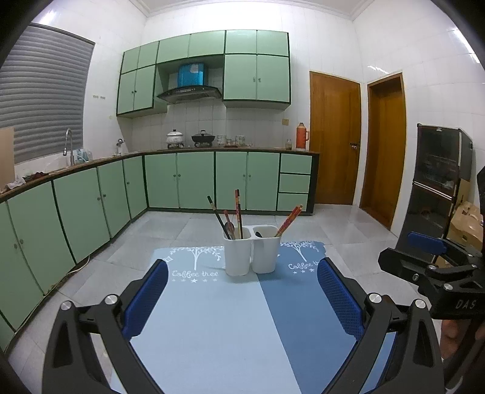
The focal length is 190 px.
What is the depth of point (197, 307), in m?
0.374
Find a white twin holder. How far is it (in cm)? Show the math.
Position in the image: (253, 251)
Edge pixels: (224, 251), (278, 248)
Span in the image = sqrt((278 - 224)^2 + (251 - 248)^2) = 54 px
True span ≈ 14.1 cm
Distance from the camera = focal length * true span / span in the image = 190 * 14.1 / 54 = 49.6 cm
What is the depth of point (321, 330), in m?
0.304
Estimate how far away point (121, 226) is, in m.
1.623
